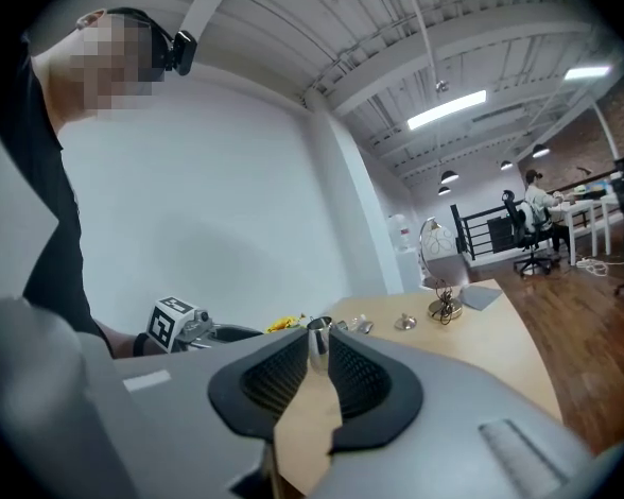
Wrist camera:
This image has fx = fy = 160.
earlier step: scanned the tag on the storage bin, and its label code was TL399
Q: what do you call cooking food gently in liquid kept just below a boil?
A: simmering
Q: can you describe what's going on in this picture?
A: a gripper is held over a light wooden table with a few small items on it, including a shiny metal one between its jaws. someone in a dark top with a head-mounted device stands on the left, next to a white wall. behind the table, another person sits at a white desk in a big room with a wooden floor.
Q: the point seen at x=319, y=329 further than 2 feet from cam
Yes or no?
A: no
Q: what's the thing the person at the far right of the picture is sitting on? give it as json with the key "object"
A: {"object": "office chair"}
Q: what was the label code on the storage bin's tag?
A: TL399
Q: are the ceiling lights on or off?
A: they're on
